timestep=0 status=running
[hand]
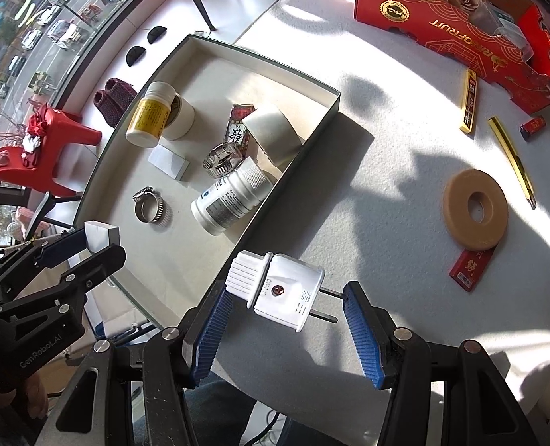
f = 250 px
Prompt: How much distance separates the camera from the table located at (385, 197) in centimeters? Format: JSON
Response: {"result_cm": 21.7}

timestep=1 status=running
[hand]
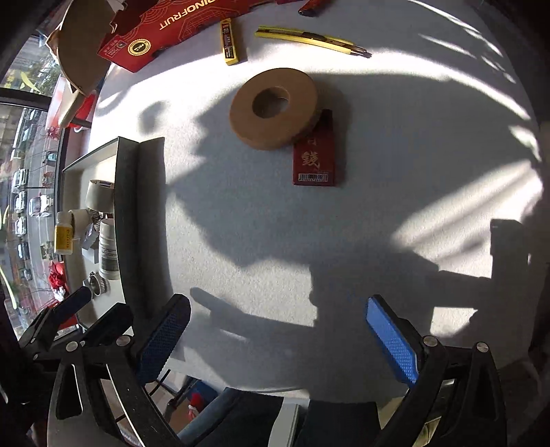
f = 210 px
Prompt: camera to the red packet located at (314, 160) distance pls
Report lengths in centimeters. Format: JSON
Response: {"result_cm": 16.2}

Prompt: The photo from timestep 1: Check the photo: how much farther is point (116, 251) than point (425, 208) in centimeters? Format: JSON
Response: {"result_cm": 4.1}

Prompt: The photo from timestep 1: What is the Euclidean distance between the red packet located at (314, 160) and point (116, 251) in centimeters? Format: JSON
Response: {"result_cm": 23.3}

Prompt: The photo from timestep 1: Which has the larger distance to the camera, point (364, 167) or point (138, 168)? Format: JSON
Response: {"result": "point (138, 168)"}

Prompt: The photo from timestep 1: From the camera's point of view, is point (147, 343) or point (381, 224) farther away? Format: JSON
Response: {"result": "point (381, 224)"}

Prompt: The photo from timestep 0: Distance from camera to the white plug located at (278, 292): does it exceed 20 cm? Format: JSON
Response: {"result": false}

